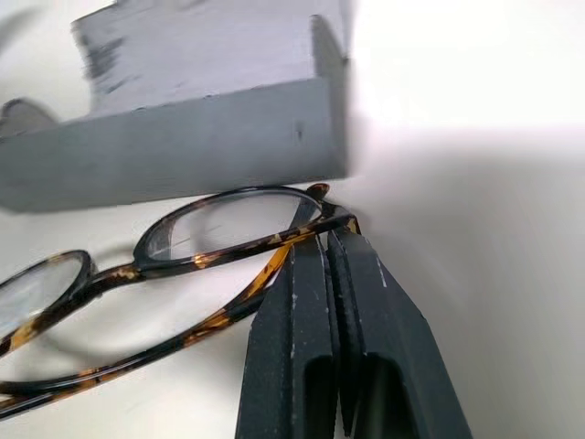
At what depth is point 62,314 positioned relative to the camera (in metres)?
0.094

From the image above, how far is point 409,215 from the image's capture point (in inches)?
4.22

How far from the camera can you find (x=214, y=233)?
4.58 inches

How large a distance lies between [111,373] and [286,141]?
7.9 centimetres

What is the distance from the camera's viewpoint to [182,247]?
4.45 inches

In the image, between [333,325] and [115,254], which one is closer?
[333,325]

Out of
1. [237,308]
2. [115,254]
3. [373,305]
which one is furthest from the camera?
[115,254]

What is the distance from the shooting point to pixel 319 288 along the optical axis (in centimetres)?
7.0

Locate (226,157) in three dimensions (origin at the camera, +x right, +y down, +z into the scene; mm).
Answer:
(-21, -20, 119)

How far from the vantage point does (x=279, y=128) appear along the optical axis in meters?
0.109

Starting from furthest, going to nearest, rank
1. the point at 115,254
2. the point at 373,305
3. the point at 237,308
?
the point at 115,254, the point at 237,308, the point at 373,305

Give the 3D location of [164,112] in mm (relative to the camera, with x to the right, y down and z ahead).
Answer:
(-37, -32, 107)

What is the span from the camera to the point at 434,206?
0.348 feet

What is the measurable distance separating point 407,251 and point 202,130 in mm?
71

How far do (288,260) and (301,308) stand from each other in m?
0.015

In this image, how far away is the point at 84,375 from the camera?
8.7 cm

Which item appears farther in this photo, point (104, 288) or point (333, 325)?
point (104, 288)

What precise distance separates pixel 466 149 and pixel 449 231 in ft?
0.099

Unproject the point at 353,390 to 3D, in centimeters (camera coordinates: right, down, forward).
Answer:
(1.1, 3.0, 6.3)

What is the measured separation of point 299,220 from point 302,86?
0.037 metres

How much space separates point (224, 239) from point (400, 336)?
0.221 feet

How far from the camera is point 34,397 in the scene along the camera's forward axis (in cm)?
8.6

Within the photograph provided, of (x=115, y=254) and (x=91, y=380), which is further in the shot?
(x=115, y=254)
